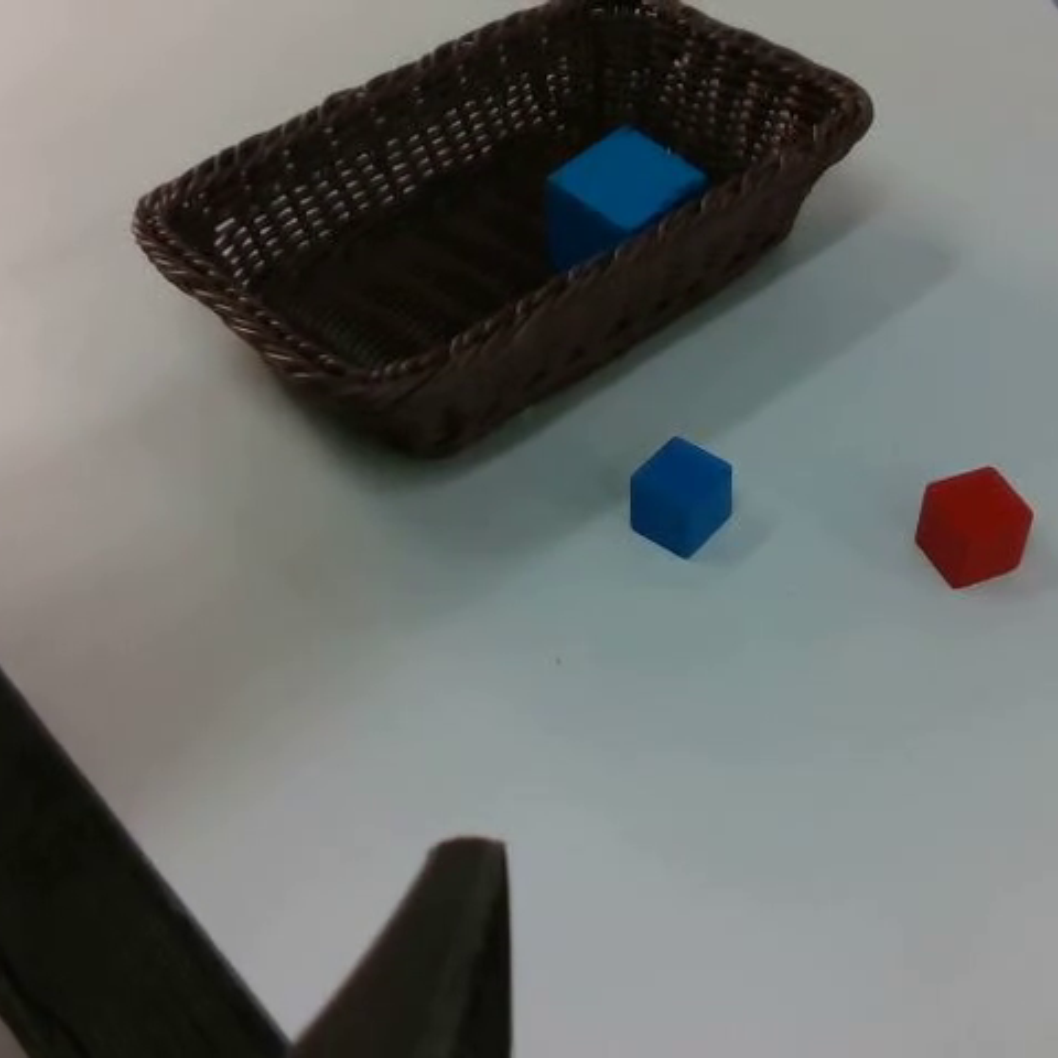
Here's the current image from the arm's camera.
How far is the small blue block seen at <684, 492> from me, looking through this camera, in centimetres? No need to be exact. Somewhere near 50 centimetres.
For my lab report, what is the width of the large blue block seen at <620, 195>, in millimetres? That'd be about 64 millimetres.
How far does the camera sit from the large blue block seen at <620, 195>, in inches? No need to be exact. 22 inches, roughly.
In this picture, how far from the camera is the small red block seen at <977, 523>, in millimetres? 483 millimetres.
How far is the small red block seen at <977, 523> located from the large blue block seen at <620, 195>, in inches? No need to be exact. Close to 8 inches.
